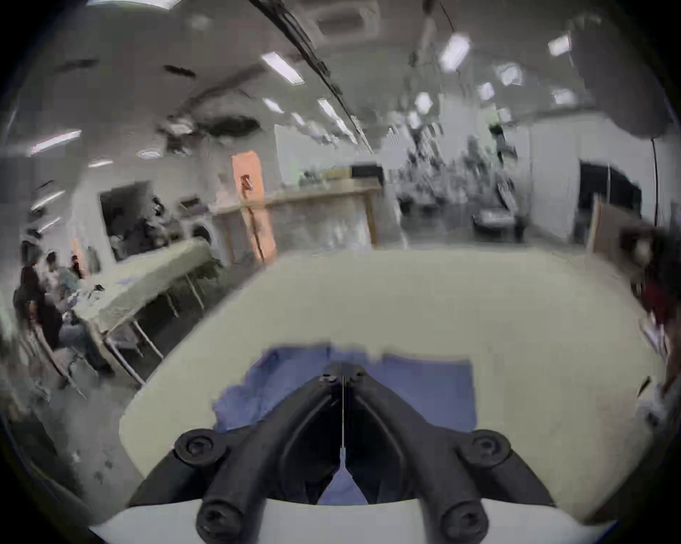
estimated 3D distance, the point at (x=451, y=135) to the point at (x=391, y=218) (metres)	3.6
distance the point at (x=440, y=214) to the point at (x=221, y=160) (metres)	7.4
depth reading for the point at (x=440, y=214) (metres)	3.3
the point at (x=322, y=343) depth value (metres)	0.5
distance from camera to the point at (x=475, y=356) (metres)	0.4
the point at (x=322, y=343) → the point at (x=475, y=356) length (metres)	0.4
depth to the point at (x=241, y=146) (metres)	5.9
